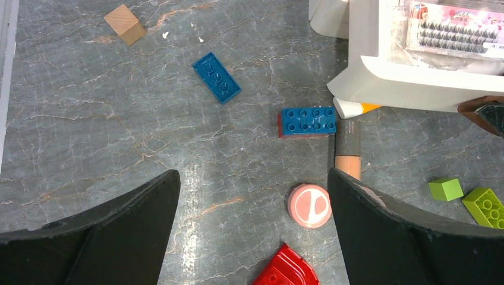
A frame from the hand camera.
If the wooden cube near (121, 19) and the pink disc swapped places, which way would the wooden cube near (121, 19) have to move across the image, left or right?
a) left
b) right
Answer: b
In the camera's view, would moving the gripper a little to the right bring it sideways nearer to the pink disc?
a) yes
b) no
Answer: a
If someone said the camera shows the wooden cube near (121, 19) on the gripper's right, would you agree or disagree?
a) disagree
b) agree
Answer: a
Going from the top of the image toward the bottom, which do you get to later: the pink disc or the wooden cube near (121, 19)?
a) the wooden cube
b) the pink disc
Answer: b
